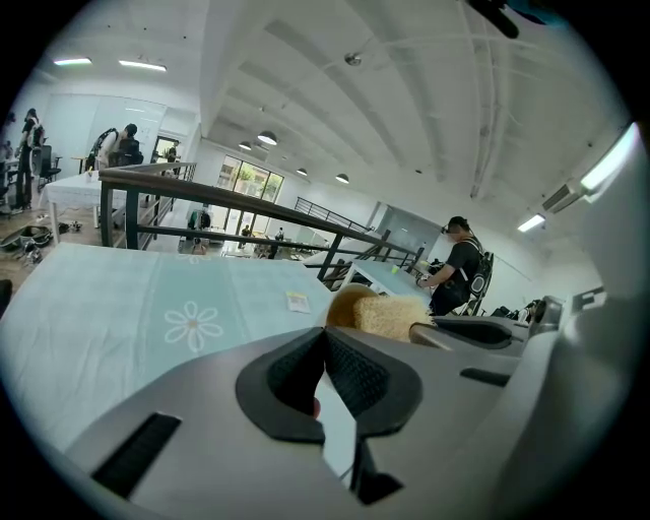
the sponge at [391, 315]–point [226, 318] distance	16.4 inches
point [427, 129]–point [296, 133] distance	162.4 inches
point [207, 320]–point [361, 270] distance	49.3 inches
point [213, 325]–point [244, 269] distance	12.2 inches
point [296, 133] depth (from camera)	177.4 inches
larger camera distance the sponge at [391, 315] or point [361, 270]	Point [361, 270]
